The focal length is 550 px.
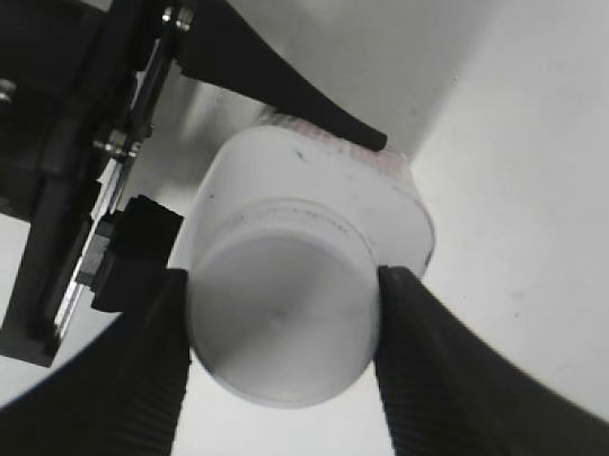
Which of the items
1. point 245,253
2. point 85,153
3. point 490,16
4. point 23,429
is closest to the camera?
point 23,429

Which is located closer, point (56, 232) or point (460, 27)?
point (56, 232)

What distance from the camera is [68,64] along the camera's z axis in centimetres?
12.7

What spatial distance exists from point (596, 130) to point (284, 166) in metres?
0.153

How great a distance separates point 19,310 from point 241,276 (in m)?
0.104

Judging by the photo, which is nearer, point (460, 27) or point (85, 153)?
point (85, 153)

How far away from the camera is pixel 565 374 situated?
255 mm

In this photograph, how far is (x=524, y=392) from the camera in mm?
76

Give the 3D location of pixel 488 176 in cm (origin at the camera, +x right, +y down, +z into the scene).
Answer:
(7.4, -2.1, 22.4)

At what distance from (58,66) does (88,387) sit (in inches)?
3.25

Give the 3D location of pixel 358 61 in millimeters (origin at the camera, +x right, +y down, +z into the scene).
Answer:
(21, -64, 211)

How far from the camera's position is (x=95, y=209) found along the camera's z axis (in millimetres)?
170

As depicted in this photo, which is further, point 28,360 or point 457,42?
point 457,42

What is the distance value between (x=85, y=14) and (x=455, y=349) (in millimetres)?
115

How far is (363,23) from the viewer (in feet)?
0.673

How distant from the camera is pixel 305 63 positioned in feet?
0.696

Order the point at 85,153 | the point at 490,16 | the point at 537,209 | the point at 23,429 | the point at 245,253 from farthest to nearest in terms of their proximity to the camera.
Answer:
1. the point at 537,209
2. the point at 490,16
3. the point at 85,153
4. the point at 245,253
5. the point at 23,429

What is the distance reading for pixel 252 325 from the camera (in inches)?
3.94

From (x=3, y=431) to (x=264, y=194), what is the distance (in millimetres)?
62

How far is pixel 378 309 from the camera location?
0.105 m

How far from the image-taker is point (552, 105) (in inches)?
8.36

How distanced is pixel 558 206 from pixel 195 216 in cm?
16.5

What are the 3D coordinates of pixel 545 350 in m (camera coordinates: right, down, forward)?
(0.105, 0.054, 0.252)
